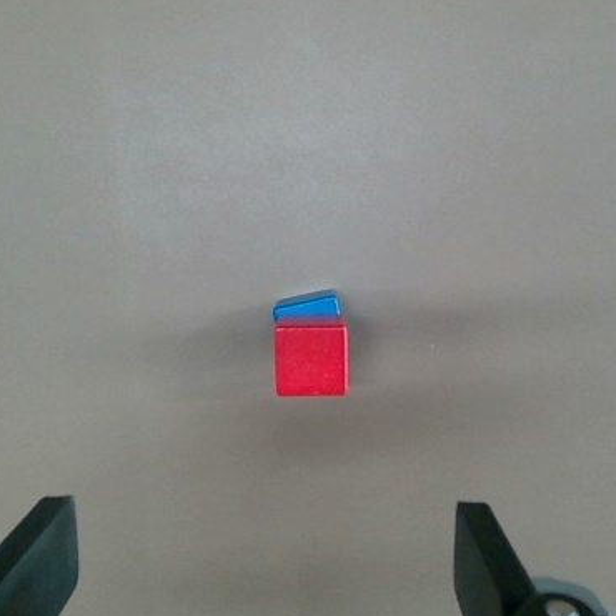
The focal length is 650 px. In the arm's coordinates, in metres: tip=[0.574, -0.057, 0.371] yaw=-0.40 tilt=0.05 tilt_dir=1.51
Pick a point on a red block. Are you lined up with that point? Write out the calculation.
Red block: at (312, 343)
Where the gripper would land: (301, 339)
Offset right in the image ~ 0.007 m
Offset up in the image ~ -0.002 m
Image right, in the arm's axes = (cos(yaw), sin(yaw)) = (cos(-0.40), sin(-0.40)) = (0.921, -0.389)
Image up, in the arm's axes = (-sin(yaw), cos(yaw)) = (0.389, 0.921)
Move = offset right * image right + offset up * image up = 0.007 * (0.921, -0.389) + (-0.002) * (0.389, 0.921) = (0.006, -0.005) m
Target = tip + move = (0.574, -0.057) + (0.006, -0.005) = (0.580, -0.062) m
Length of the move = sqrt(0.006**2 + (-0.005)**2) = 0.008 m
Lined up (within 0.02 m)? 0.008 < 0.02, so yes
